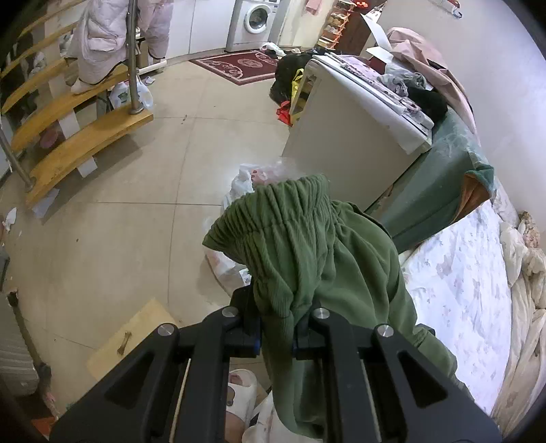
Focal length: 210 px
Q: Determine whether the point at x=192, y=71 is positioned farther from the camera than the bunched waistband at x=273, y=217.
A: yes
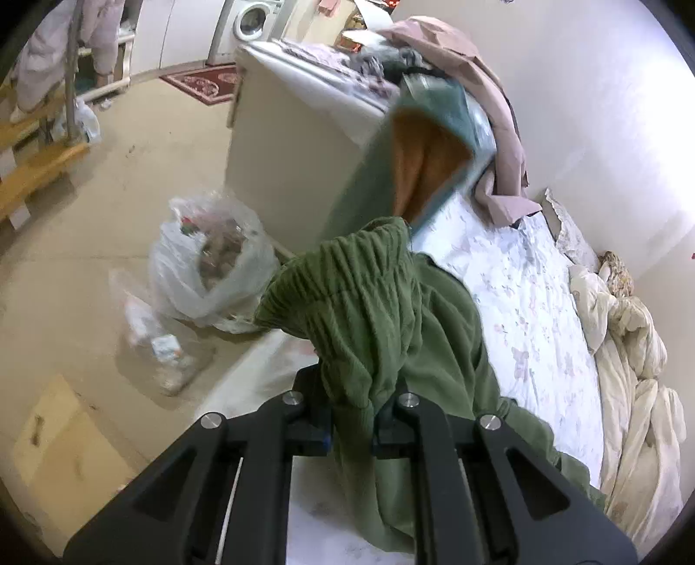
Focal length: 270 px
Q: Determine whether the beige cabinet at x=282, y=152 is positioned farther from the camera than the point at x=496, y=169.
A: no
